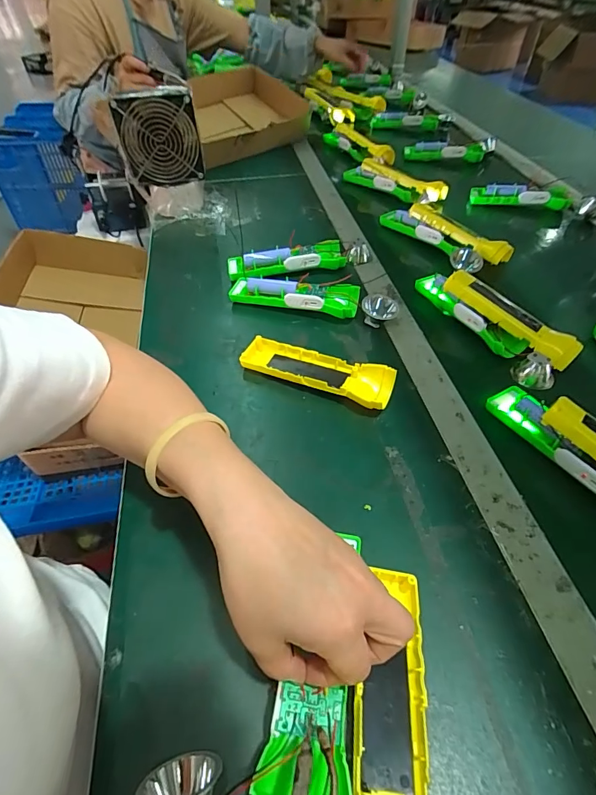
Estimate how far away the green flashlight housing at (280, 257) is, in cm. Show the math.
Endpoints: (227, 270), (345, 255)
Physical span ~ 16.8 cm
Span in the image = sqrt((345 - 227)**2 + (270 - 255)**2) = 119 px
Focal length ~ 410 px
Depth = focal length * physical span / span in the image = 410 * 16.8 / 119 = 57.9 cm
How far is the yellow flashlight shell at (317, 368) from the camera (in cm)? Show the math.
Endpoints: (240, 354), (392, 392)
Physical span ~ 16.8 cm
Span in the image = sqrt((392 - 240)**2 + (392 - 354)**2) = 157 px
Depth = focal length * physical span / span in the image = 410 * 16.8 / 157 = 43.9 cm
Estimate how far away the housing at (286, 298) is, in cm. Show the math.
Endpoints: (228, 293), (359, 302)
Physical span ~ 16.9 cm
Span in the image = sqrt((359 - 228)**2 + (302 - 293)**2) = 131 px
Depth = focal length * physical span / span in the image = 410 * 16.9 / 131 = 52.9 cm
